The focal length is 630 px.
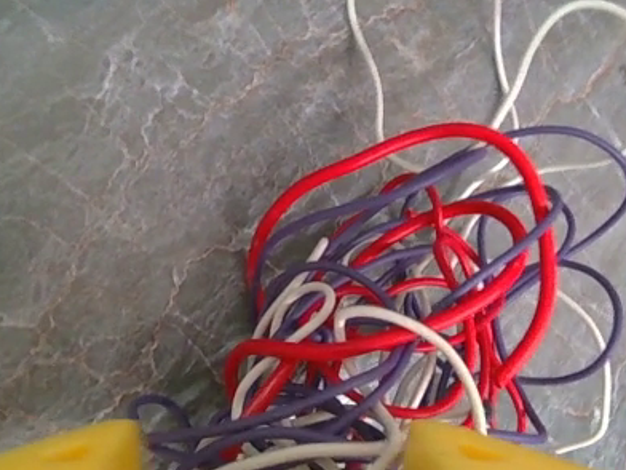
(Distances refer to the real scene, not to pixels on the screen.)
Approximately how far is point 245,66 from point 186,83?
0.050 feet

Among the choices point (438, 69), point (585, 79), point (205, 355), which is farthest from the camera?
point (585, 79)

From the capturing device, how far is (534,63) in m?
0.189

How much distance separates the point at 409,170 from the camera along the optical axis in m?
0.165

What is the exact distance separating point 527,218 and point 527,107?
32mm

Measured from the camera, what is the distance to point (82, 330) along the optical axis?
0.124m

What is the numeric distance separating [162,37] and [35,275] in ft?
0.186

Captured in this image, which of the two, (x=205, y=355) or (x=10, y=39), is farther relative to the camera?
(x=205, y=355)

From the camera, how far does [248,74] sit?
0.467ft

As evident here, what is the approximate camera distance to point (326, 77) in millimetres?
153

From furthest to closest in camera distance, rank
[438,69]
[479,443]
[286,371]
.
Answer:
[438,69], [286,371], [479,443]

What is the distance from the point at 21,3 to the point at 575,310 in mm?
172

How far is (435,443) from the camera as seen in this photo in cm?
8.4

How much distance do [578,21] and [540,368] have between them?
107 mm

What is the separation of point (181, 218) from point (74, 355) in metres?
0.036

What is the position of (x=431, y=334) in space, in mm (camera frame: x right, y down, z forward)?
(21, 18, 115)

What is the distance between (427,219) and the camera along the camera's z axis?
14.6cm

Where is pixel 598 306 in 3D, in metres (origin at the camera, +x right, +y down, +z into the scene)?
(0.088, 0.022, 0.202)

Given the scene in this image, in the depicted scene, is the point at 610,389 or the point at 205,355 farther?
the point at 610,389

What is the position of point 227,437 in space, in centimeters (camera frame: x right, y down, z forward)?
(-1.5, 3.5, 10.8)

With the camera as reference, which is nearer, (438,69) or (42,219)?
(42,219)

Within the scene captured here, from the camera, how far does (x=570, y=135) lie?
197 mm

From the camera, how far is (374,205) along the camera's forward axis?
149mm
